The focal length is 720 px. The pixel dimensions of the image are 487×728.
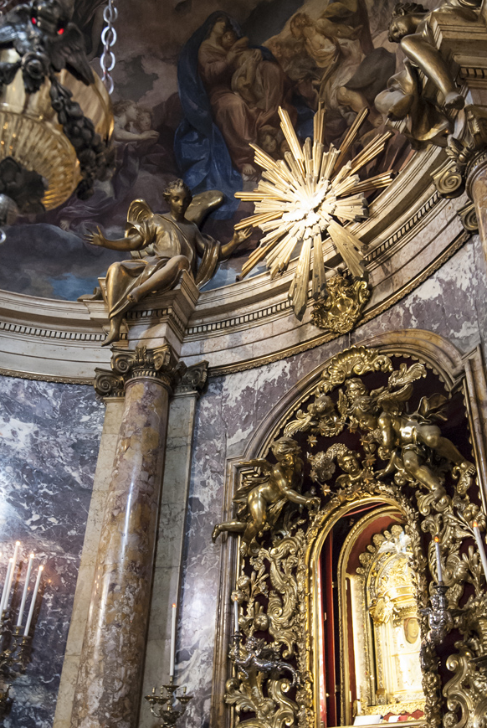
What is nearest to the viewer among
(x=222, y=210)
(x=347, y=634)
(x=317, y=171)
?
(x=347, y=634)

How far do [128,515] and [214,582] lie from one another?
1.10 m

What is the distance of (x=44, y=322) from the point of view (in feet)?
31.4

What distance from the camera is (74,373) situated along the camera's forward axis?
362 inches

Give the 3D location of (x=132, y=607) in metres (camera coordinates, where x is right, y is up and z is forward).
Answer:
(-1.06, -2.33, 6.82)

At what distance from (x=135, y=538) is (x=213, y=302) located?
332cm

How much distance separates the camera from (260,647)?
6.39 m

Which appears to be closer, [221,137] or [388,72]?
[388,72]

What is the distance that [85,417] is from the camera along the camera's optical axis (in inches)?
348

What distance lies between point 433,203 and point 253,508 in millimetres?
3452

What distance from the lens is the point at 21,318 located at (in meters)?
9.51

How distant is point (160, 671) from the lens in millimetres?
6887

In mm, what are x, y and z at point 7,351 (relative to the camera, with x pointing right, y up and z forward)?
(-2980, 154, 9154)

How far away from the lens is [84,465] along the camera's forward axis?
8.45 meters

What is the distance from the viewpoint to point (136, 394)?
817 centimetres

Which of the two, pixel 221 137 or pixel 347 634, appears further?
pixel 221 137

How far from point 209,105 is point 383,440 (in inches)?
248

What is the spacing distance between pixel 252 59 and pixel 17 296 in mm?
4606

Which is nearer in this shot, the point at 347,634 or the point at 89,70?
the point at 89,70

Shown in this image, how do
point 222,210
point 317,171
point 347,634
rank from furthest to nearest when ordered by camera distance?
point 222,210 > point 317,171 > point 347,634

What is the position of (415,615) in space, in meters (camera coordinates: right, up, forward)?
(1.50, -2.20, 6.18)

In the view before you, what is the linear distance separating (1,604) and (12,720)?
3.66ft

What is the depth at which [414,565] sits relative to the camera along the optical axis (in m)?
5.72
